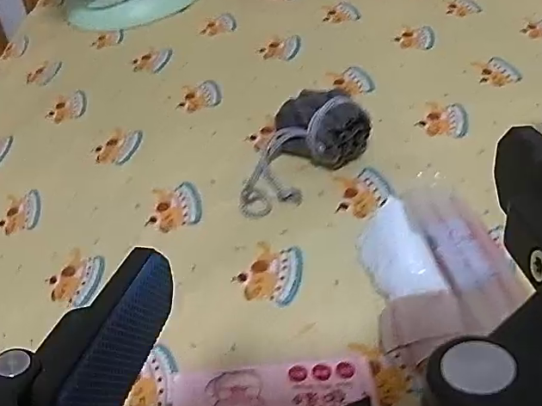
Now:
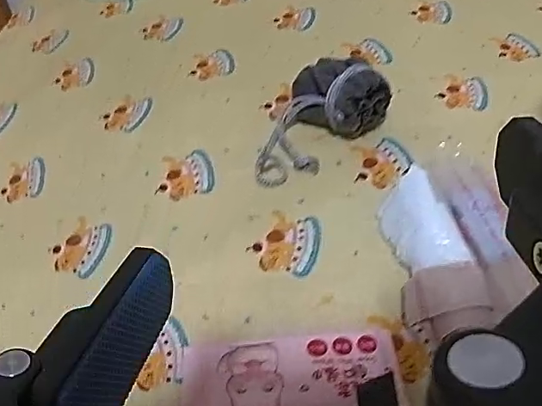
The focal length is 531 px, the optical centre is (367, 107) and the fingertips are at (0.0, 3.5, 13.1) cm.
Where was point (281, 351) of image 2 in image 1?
[264, 377]
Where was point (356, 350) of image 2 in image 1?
[335, 376]
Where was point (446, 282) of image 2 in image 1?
[422, 310]
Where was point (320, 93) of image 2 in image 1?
[302, 126]
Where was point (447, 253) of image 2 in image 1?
[422, 282]
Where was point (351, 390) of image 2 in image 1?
out of view
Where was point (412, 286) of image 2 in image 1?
[389, 314]
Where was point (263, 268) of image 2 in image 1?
[248, 298]
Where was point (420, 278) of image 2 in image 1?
[396, 306]
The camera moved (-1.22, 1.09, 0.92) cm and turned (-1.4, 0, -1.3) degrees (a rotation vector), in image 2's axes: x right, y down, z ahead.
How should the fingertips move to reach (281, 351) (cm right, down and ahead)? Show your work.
Match in image 1: (264, 377)
Lens distortion: too large to triangulate
Depth by eye ≈ 20.5 cm
Right of the camera ≈ -3.6 cm
Down from the camera ≈ 10.3 cm
From the fingertips = (right, down, depth) - fingertips = (-3.6, 10.3, 20.5) - (0.0, 3.5, 13.1) = (-3.6, 6.8, 7.4) cm
Between the fingers? no
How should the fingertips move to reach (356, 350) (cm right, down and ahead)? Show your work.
Match in image 1: (335, 376)
Lens distortion: too large to triangulate
Depth by eye ≈ 20.8 cm
Right of the camera ≈ -0.4 cm
Down from the camera ≈ 10.3 cm
From the fingertips = (right, down, depth) - fingertips = (-0.4, 10.3, 20.8) - (0.0, 3.5, 13.1) = (-0.4, 6.8, 7.7) cm
Between the fingers? no
